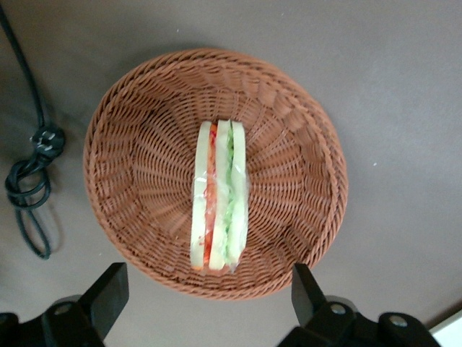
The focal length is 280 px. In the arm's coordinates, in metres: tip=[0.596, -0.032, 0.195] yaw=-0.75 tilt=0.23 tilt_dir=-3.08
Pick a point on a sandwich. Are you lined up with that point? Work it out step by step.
Sandwich: pixel (218, 206)
Where the gripper would land: (238, 194)
Offset right in the image ≈ -0.017 m
Offset up in the image ≈ -0.008 m
Image right, in the arm's axes = (cos(yaw), sin(yaw)) = (cos(-0.75), sin(-0.75)) = (0.732, -0.682)
Image up, in the arm's axes = (-sin(yaw), cos(yaw)) = (0.682, 0.732)
Move = offset right * image right + offset up * image up = -0.017 * (0.732, -0.682) + (-0.008) * (0.682, 0.732) = (-0.018, 0.006) m
New position = tip + move = (0.596, -0.032) + (-0.018, 0.006) = (0.578, -0.026) m
Length of the move = sqrt((-0.018)^2 + 0.006^2) = 0.019 m
Lined up (within 0.02 m)? 0.019 < 0.02, so yes
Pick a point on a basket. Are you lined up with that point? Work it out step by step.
Basket: pixel (138, 144)
Where the gripper would land: (238, 194)
Offset right in the image ≈ -0.134 m
Offset up in the image ≈ 0.030 m
Image right, in the arm's axes = (cos(yaw), sin(yaw)) = (cos(-0.75), sin(-0.75)) = (0.732, -0.682)
Image up, in the arm's axes = (-sin(yaw), cos(yaw)) = (0.682, 0.732)
Move = offset right * image right + offset up * image up = -0.134 * (0.732, -0.682) + 0.030 * (0.682, 0.732) = (-0.078, 0.113) m
New position = tip + move = (0.596, -0.032) + (-0.078, 0.113) = (0.518, 0.081) m
Length of the move = sqrt((-0.078)^2 + 0.113^2) = 0.137 m
Lined up (within 0.02 m)? 0.137 >= 0.02, so no
